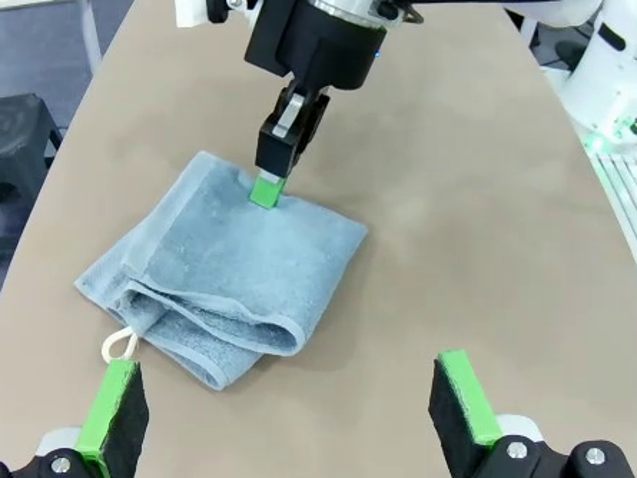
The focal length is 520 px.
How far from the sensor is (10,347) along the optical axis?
358 millimetres

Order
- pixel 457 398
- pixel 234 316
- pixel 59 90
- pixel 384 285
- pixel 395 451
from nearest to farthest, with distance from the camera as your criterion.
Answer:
pixel 457 398
pixel 395 451
pixel 234 316
pixel 384 285
pixel 59 90

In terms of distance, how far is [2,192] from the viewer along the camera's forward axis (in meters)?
1.44

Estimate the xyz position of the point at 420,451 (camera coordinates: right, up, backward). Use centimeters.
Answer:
(7.3, -15.0, -34.2)

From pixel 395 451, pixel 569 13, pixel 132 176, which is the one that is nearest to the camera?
pixel 569 13

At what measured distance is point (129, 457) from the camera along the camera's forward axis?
0.357ft

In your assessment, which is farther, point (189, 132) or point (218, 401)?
point (189, 132)

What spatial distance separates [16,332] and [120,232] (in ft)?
0.42

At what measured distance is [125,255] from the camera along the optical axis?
394 mm

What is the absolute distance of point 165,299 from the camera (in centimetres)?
36.8

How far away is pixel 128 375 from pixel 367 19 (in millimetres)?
283

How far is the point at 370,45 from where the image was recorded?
347 mm

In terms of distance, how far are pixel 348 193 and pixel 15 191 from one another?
1418 mm

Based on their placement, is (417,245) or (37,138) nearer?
(417,245)

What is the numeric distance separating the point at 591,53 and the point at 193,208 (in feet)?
2.34

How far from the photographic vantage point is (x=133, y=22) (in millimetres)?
669

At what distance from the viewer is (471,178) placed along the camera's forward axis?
51.8 centimetres

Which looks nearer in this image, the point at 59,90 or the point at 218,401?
the point at 218,401

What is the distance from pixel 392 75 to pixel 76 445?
0.60 m

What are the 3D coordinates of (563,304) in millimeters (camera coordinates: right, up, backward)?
(221, -59, -431)

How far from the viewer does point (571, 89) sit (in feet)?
2.70

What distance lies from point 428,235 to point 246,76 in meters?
0.29

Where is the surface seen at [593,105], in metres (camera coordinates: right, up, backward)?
(0.472, 0.224, -0.781)
